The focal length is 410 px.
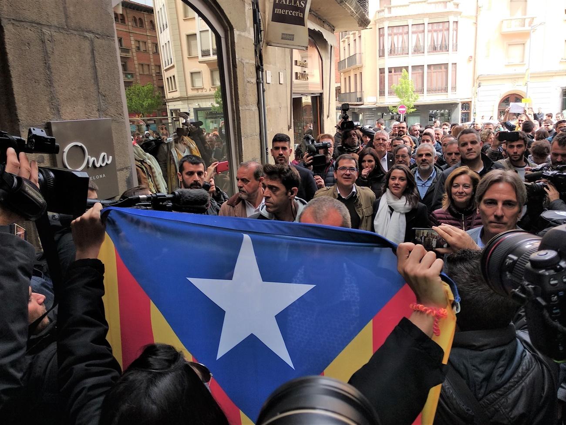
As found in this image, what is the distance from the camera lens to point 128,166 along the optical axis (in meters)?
3.63

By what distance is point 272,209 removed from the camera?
2973 millimetres

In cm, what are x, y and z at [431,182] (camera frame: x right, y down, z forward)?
(161, -32, 442)

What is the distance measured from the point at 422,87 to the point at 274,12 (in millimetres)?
36741

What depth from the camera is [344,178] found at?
3.65 m

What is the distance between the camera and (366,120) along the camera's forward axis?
135 feet

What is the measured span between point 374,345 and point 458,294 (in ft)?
1.08

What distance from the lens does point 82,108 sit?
3.15 m

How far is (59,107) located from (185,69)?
106 inches

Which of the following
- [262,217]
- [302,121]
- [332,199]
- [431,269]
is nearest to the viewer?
[431,269]

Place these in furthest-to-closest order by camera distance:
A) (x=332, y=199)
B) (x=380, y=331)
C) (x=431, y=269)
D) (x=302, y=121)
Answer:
(x=302, y=121)
(x=332, y=199)
(x=380, y=331)
(x=431, y=269)

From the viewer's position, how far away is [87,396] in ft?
3.82

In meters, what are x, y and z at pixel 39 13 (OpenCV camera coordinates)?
(-1.67, -1.36, 2.80)

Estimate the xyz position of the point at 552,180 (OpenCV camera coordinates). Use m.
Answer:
(1.87, -0.22, 2.83)

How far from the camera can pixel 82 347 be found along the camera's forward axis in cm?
123

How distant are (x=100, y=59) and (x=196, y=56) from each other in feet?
7.75

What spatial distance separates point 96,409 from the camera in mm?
1136

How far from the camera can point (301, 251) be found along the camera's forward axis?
1500 millimetres

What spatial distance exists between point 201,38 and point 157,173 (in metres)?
2.19

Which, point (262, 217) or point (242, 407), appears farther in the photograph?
point (262, 217)

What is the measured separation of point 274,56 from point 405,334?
6692mm

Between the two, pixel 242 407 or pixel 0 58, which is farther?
pixel 0 58

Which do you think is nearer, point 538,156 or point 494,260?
point 494,260
